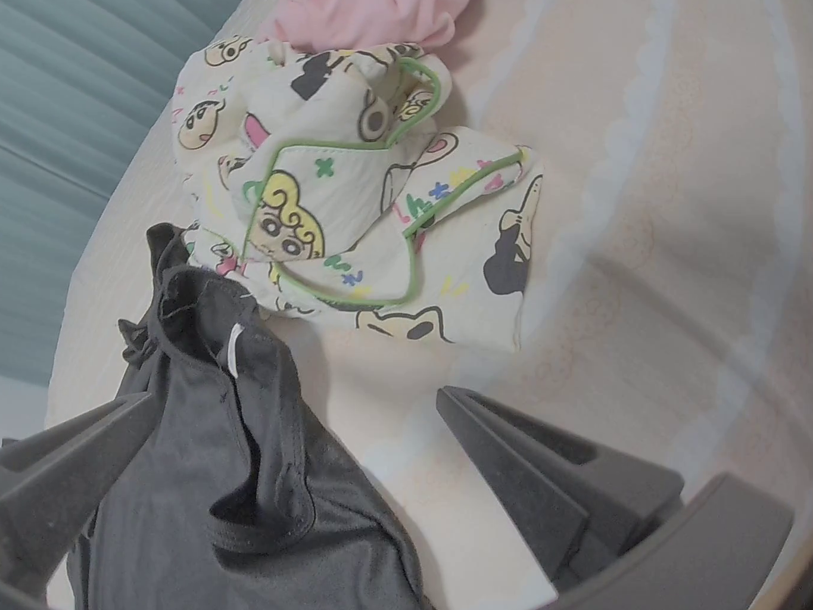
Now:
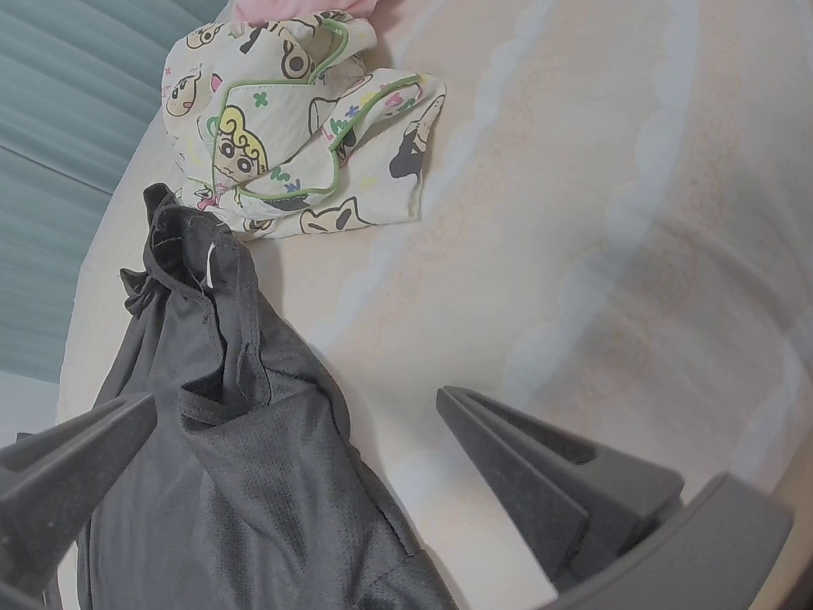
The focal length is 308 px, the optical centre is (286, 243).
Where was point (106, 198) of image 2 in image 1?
[102, 202]
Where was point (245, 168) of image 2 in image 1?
[292, 251]
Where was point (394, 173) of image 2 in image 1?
[493, 286]
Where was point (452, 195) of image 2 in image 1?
[559, 322]
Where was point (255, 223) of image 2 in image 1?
[292, 305]
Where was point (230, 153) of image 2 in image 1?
[273, 232]
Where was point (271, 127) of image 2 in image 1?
[336, 206]
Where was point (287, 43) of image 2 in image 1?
[368, 93]
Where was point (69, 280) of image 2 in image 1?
[60, 285]
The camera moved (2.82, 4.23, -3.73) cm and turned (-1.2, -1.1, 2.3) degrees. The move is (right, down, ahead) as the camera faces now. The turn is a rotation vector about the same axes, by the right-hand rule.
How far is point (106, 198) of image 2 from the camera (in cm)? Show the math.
In image 1: (102, 202)
Lens distortion: too large to triangulate
Depth ≈ 150.6 cm
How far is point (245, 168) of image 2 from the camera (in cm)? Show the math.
In image 1: (292, 251)
Lens distortion: small
Without the rotation = (292, 251) rotated by (1.2, 1.1, -2.3) degrees = (298, 244)
Shift in y = 244 − 168 = 76 px
Pixels from centre = 244 − 243 = 1 px
Depth = (focal length × move down − pixels from centre × move ahead) / shift = (308 × 4.23 − 1 × (-3.73)) / 76 = (1302.84 − (-3.73)) / 76 = 1306.57 / 76 = 17.2 cm
